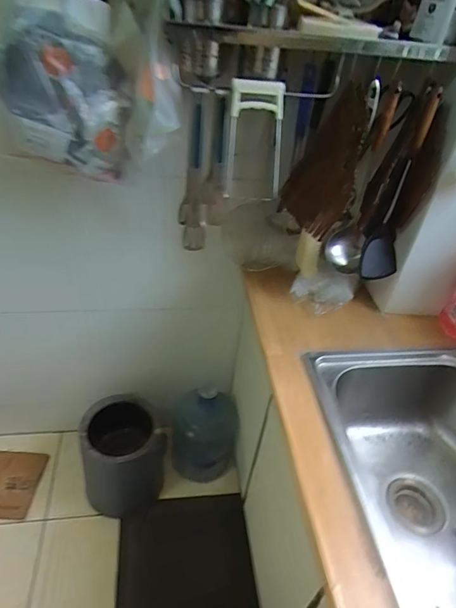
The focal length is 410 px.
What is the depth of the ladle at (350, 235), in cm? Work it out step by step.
Opposite edges: (388, 91), (343, 274)
Real span ≈ 35.5 cm
Span in the image = sqrt((388 - 343)^2 + (274 - 91)^2) = 188 px
Depth = focal length * real span / span in the image = 410 * 35.5 / 188 = 77.4 cm
